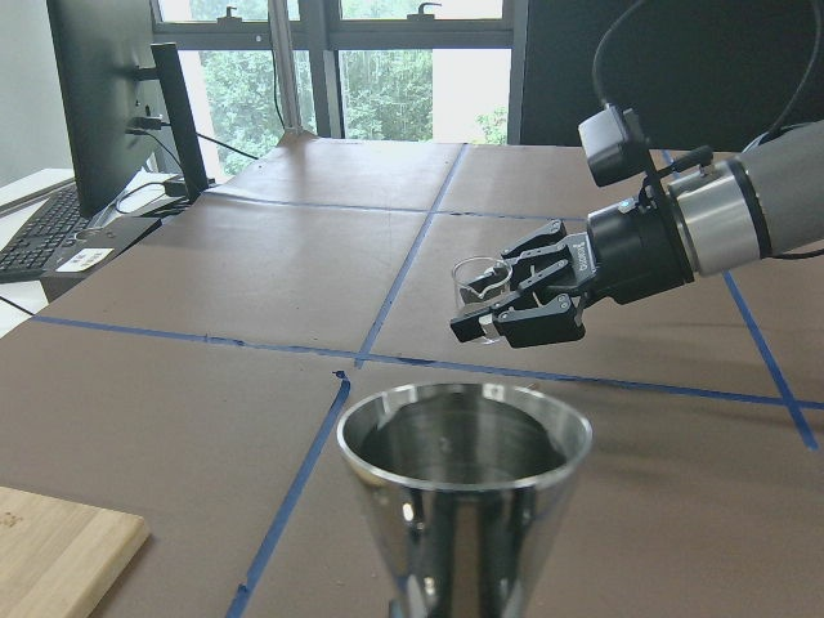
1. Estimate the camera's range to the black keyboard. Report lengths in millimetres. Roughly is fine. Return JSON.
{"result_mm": 1142}
